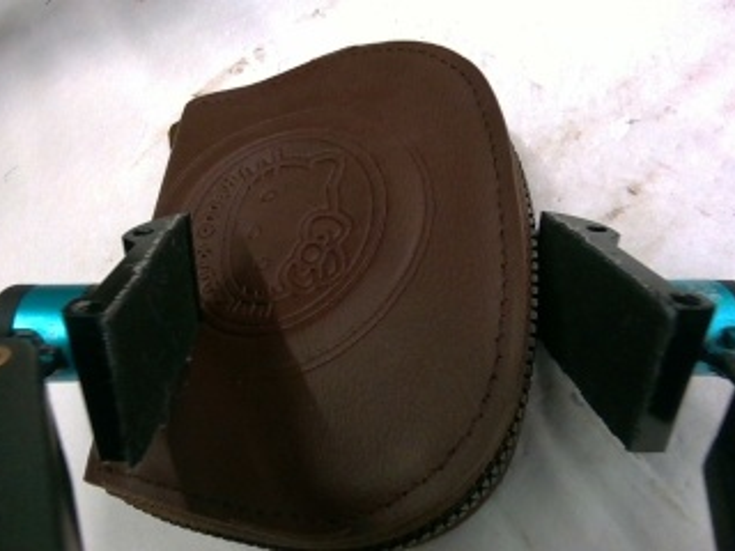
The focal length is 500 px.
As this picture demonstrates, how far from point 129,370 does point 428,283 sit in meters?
0.047

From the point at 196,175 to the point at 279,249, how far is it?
0.101 ft

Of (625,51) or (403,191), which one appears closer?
(403,191)

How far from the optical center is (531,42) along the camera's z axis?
0.460 ft

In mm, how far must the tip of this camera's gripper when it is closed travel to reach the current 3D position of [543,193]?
48

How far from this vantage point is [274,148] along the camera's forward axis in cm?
10.3

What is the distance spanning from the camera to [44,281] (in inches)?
5.98

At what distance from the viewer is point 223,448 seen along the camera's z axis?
0.081m

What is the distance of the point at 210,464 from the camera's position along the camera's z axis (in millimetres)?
80

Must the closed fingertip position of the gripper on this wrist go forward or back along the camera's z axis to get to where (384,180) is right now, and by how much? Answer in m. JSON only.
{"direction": "back", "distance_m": 0.020}

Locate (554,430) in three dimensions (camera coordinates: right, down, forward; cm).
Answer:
(3.4, 2.8, 9.5)

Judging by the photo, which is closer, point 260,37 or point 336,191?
point 336,191

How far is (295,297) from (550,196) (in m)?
0.065

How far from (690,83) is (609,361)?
8.3 centimetres

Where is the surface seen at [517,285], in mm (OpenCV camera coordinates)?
(23, 2, 79)

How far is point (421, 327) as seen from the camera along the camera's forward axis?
79mm

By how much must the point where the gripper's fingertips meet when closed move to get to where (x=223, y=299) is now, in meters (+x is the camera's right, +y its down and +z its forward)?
(-0.026, -0.002, -0.020)

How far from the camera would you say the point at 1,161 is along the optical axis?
0.193m

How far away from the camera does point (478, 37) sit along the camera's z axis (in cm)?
14.7

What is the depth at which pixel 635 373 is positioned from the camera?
6.9cm

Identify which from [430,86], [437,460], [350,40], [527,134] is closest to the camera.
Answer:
[437,460]

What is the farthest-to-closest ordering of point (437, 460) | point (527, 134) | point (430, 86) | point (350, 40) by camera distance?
point (350, 40) > point (527, 134) > point (430, 86) > point (437, 460)

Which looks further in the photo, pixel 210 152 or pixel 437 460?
pixel 210 152

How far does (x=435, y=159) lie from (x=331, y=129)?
0.86 inches

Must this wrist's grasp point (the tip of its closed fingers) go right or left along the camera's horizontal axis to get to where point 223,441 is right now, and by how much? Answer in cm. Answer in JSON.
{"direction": "left", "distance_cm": 2.3}

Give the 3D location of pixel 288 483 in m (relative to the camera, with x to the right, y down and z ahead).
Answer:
(-0.013, 0.035, 0.082)

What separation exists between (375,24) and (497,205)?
10.5 cm
